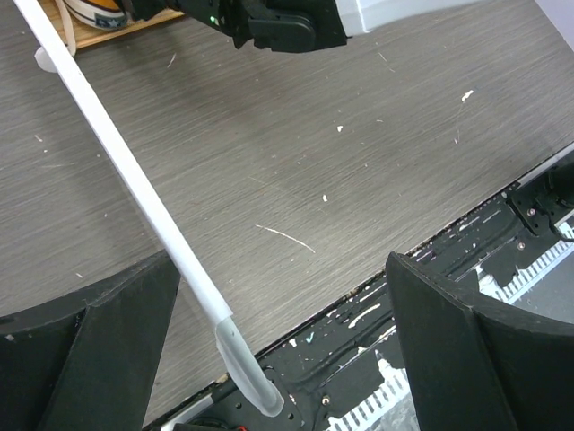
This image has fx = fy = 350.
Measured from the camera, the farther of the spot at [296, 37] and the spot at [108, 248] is the spot at [108, 248].
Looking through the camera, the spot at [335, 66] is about 0.512 metres away.
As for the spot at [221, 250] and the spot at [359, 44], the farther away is the spot at [359, 44].
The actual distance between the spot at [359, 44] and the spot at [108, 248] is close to 0.453 metres.
